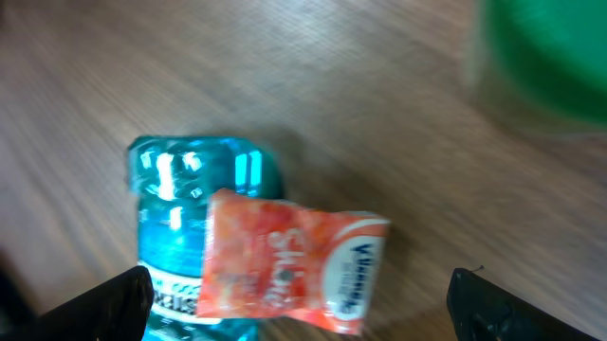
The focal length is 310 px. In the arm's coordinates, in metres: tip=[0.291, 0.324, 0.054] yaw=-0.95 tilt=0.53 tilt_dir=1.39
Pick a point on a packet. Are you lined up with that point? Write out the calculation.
Packet: pixel (291, 255)
Spot straight below the gripper: (325, 256)
Offset right in the picture ≈ -0.012 m
Offset up in the picture ≈ 0.000 m
Picture right, in the arm's axes = (cos(yaw), sin(yaw)) = (cos(-0.95), sin(-0.95)) = (0.582, -0.813)
Picture up, in the arm's axes = (-sin(yaw), cos(yaw)) = (0.813, 0.582)
Move = offset right × picture right + offset up × picture up = -0.012 × (0.582, -0.813) + 0.000 × (0.813, 0.582) = (-0.007, 0.010) m
New position = tip + move = (0.291, 0.324) + (-0.007, 0.010) = (0.284, 0.334) m
Length of the move = √((-0.007)² + 0.010²) = 0.012 m
Lined up (within 0.02 m)? 0.012 < 0.02, so yes
